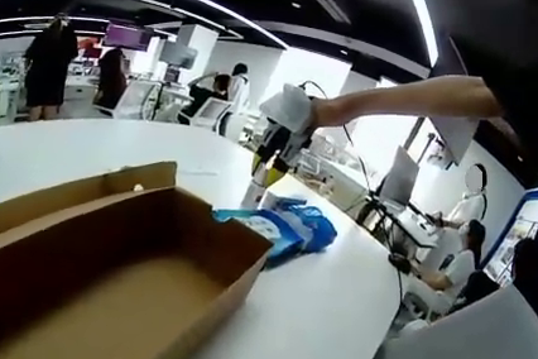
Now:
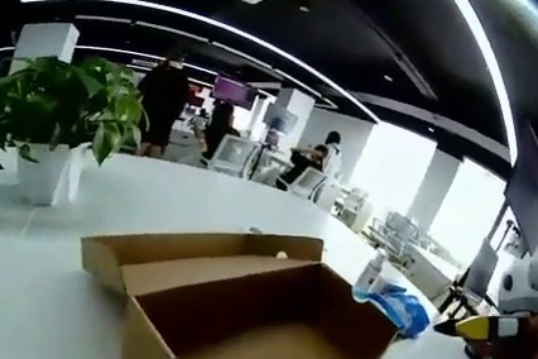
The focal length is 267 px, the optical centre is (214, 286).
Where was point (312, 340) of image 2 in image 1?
[179, 272]
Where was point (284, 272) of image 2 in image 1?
[121, 205]
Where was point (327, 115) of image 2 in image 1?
[232, 46]
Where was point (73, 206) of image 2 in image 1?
out of view
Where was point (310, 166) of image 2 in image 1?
[211, 96]
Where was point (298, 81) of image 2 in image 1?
[200, 17]
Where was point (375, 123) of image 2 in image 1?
[284, 49]
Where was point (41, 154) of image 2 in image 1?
out of view
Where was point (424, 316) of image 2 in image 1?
[330, 227]
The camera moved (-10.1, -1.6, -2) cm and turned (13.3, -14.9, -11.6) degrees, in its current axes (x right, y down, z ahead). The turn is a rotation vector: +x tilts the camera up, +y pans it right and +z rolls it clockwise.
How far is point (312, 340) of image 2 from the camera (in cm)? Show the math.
In image 1: (179, 272)
Lens distortion: too large to triangulate
Estimated depth ≈ 35.8 cm
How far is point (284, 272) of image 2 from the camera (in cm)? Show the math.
In image 1: (121, 205)
Lens distortion: too large to triangulate
Estimated depth ≈ 31.5 cm
